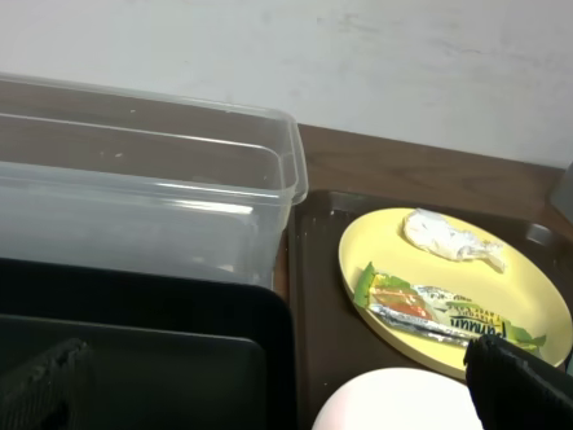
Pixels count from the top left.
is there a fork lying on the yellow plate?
no, there's no fork on it

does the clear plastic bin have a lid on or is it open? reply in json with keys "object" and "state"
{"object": "clear plastic bin", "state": "open"}

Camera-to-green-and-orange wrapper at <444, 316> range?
315mm.

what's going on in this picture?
a clear plastic bin and a black bin sit beside a dark tray holding a yellow plate with a colorful wrapper and a crumpled white scrap on it, plus a round white item in front, with dark gripper parts at the lower edges.

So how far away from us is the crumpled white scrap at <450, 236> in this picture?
386mm.

